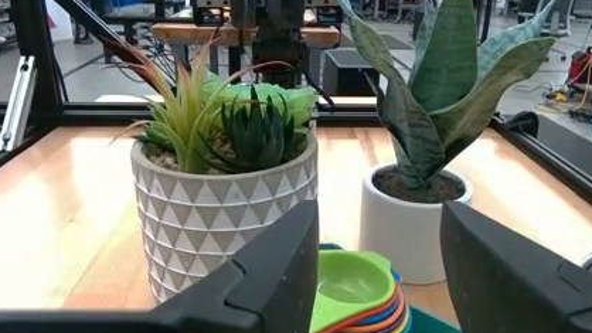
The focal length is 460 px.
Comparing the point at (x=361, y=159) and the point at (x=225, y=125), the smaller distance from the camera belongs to the point at (x=225, y=125).
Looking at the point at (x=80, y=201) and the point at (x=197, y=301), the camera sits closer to the point at (x=197, y=301).
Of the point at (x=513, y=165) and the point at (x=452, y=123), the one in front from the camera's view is the point at (x=452, y=123).
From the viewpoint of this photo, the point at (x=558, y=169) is 584 millimetres away.
